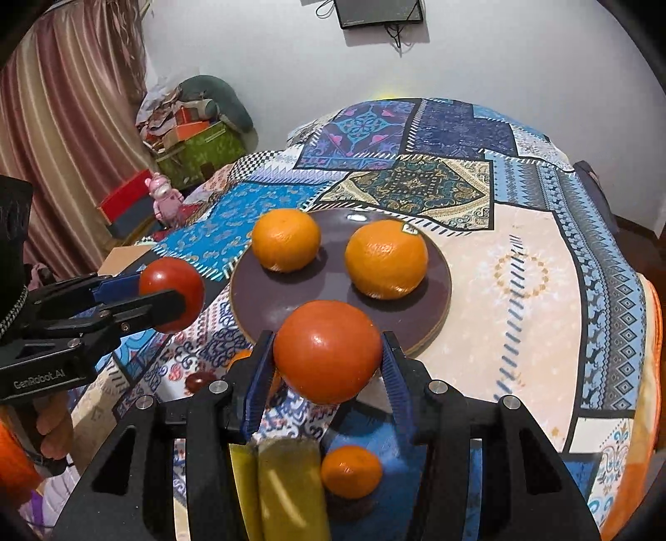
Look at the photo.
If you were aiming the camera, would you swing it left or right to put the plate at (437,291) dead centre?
right
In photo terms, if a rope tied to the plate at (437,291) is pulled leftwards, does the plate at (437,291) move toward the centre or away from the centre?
toward the centre
